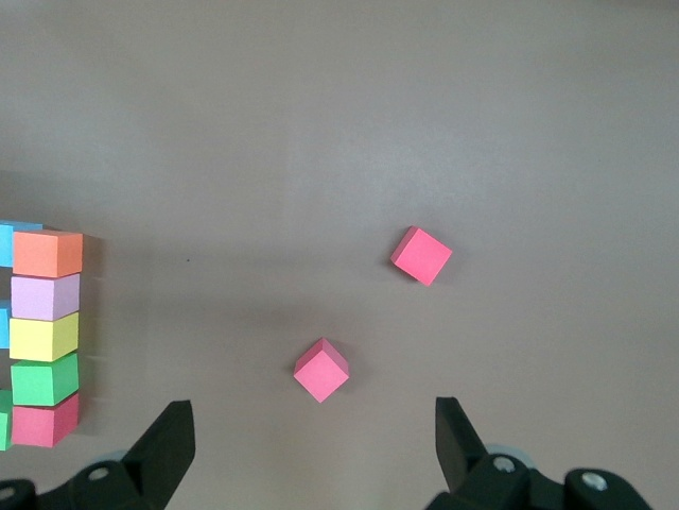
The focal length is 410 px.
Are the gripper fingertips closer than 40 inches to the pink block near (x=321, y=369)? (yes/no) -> Yes
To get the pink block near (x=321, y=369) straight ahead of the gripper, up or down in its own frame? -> Down
